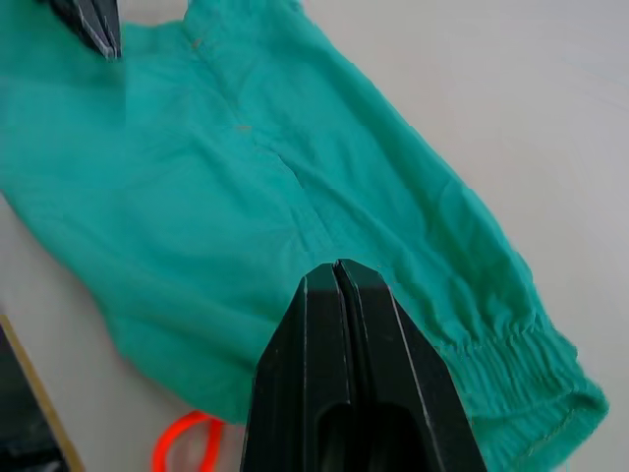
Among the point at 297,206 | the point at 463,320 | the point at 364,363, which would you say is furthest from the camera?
the point at 297,206

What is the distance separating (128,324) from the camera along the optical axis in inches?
5.95

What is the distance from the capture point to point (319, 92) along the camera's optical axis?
0.23 meters

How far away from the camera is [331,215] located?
0.605ft

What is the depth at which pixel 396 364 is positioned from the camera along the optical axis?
0.198ft

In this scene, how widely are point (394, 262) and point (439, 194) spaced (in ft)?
0.13

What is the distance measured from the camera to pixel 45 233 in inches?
6.68

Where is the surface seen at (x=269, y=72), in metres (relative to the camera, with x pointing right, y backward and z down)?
(-0.028, -0.238, -0.100)

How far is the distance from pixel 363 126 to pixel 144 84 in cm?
13.1

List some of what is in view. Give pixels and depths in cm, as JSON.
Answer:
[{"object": "shorts", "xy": [294, 187], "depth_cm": 19.5}]

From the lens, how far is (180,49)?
0.24m

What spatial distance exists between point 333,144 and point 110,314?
0.14 metres

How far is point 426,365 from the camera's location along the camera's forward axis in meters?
0.06

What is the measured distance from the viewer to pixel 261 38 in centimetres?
25.3

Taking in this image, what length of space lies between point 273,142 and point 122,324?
119 millimetres

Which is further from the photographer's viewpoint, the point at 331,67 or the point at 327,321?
the point at 331,67

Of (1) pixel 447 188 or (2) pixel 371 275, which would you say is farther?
(1) pixel 447 188

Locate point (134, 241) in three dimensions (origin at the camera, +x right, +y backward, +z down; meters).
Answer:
(-0.080, -0.171, 0.004)
